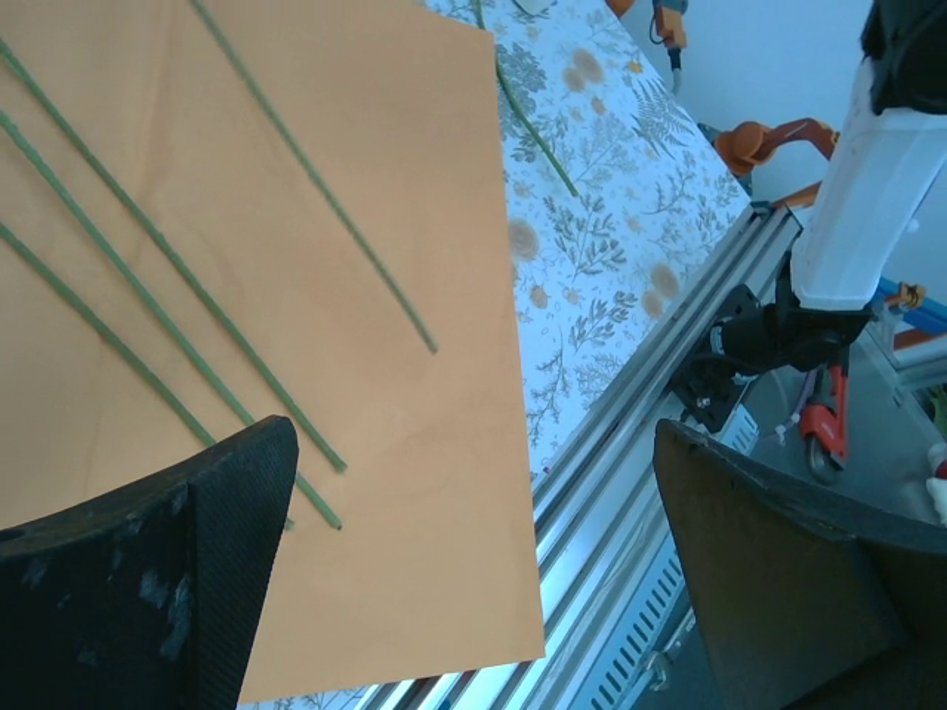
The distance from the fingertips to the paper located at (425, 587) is 258 mm.
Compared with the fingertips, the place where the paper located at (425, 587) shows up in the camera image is lower.
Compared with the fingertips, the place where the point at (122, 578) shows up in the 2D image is lower.
